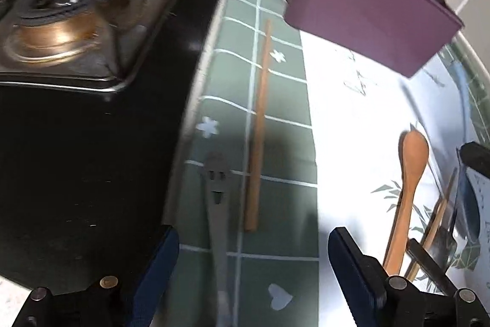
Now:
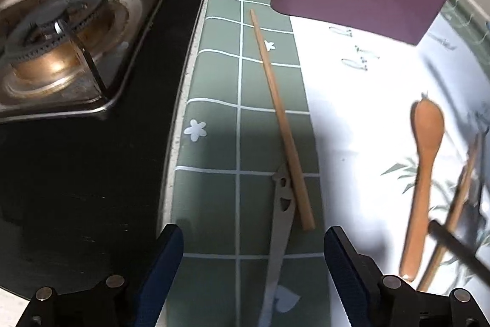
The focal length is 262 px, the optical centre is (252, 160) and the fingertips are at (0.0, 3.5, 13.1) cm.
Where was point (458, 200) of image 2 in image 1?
[434, 224]
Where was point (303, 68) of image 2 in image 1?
[309, 83]
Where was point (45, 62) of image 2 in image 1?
[55, 30]
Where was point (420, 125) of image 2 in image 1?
[408, 153]
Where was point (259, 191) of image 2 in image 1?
[261, 194]
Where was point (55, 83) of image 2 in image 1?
[62, 54]
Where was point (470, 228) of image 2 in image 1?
[442, 250]
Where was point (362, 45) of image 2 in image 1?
[363, 70]
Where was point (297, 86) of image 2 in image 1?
[302, 99]
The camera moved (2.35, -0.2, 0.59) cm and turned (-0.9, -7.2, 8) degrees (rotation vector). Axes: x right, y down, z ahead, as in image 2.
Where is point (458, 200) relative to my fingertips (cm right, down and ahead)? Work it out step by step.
In image 1: (434, 224)
Lens distortion: too large to triangulate
Depth: about 14.8 cm
Right of the camera: about 15.3 cm
Down from the camera: about 2.9 cm
Offset = (right, down, depth) - fingertips = (15.3, 2.9, 14.8) - (0.0, 3.5, 13.1) = (15.3, -0.6, 1.7) cm
Would closing now pinch that exact spot? no
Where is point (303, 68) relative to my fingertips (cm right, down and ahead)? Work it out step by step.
In image 1: (309, 83)
Lens distortion: small
With the camera's turn undone = (309, 83) rotated by (0.9, 7.2, -8) degrees = (333, 66)
Parallax in x = 333 - 303 = 30 px
Pixels from centre = 333 - 252 = 81 px
Depth = (focal length * move right - pixels from centre * move ahead) / parallax = (262 * 2.35 - 81 * 0.59) / 30 = (615.7 - 47.79) / 30 = 567.91 / 30 = 18.9 cm
Right of the camera: about 3.9 cm
Down from the camera: about -7.0 cm
Offset = (right, down, depth) - fingertips = (3.9, -7.0, 18.9) - (0.0, 3.5, 13.1) = (3.9, -10.5, 5.8) cm
Would closing now pinch that exact spot? no
